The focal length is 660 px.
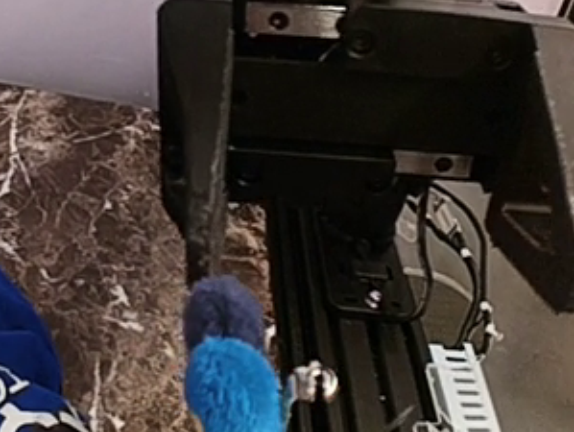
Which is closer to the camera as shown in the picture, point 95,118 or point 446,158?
point 446,158

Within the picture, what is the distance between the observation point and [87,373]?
0.386m

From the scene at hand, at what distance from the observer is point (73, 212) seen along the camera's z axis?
494 mm

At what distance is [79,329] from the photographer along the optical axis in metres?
0.410

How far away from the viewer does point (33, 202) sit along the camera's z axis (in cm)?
48.7

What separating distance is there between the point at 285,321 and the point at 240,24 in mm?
314

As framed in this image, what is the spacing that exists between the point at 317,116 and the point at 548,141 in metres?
0.074

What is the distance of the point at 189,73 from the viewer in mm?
153

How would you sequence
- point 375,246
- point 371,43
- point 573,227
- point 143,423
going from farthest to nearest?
point 375,246 → point 143,423 → point 371,43 → point 573,227

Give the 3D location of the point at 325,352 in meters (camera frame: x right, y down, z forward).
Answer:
(0.028, 0.095, 0.456)

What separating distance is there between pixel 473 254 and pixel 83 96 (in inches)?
17.14

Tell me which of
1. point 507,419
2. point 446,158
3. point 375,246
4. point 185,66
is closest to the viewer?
point 185,66

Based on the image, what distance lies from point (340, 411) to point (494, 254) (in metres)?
0.253

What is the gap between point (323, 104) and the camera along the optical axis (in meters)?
0.199

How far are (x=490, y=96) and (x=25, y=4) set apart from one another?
564 mm

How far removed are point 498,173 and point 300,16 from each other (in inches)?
3.04

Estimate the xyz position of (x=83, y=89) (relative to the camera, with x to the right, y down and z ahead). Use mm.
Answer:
(-219, -136, 679)

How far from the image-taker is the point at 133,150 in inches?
22.68

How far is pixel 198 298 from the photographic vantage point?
9.9cm

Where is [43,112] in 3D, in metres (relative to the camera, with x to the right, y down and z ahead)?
(-0.228, -0.096, 0.583)

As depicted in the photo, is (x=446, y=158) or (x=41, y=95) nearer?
(x=446, y=158)

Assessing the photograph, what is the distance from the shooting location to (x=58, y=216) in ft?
1.595

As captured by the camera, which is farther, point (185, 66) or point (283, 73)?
point (283, 73)
